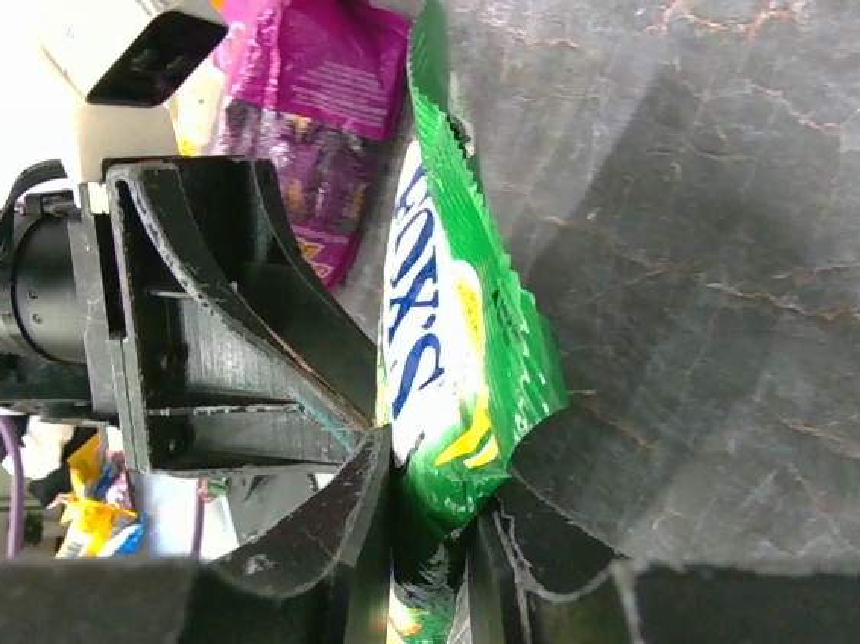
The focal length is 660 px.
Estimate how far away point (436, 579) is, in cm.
11.8
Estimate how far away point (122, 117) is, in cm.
22.5
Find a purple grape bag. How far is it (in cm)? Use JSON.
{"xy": [312, 53], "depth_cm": 28.4}
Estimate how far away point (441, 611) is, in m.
0.125
